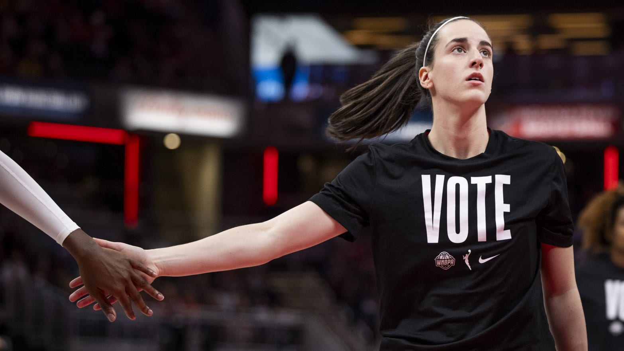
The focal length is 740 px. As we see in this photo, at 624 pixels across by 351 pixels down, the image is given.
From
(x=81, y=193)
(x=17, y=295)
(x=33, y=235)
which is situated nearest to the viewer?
(x=17, y=295)

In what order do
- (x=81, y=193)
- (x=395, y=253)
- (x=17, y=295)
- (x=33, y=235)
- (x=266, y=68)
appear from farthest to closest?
(x=266, y=68) > (x=81, y=193) > (x=33, y=235) > (x=17, y=295) > (x=395, y=253)

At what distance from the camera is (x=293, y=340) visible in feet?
38.7

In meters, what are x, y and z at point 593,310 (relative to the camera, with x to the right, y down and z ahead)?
(1.51, 0.73, 4.00)

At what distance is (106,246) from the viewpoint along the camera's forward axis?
2.76 m

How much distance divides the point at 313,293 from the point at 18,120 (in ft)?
24.2

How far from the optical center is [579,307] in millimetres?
2582

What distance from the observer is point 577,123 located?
58.5ft

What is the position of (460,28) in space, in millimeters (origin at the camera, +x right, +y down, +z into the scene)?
(517, -513, 2600)

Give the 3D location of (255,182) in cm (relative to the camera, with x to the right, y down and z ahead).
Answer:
(-163, 21, 2152)

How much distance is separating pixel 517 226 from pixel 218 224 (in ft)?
53.4

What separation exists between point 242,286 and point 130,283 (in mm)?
12499

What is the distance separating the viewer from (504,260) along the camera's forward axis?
7.83ft

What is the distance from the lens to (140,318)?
11414 mm

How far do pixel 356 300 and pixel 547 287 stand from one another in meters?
13.0

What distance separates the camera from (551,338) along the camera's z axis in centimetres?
243

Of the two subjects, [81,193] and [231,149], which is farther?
[231,149]

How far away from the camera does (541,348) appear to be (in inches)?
92.8

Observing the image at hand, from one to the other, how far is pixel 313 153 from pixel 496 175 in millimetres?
19275

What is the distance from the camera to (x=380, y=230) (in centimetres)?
252

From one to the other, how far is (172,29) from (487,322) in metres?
17.8

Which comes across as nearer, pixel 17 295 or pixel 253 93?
pixel 17 295

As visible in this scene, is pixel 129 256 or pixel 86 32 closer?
pixel 129 256
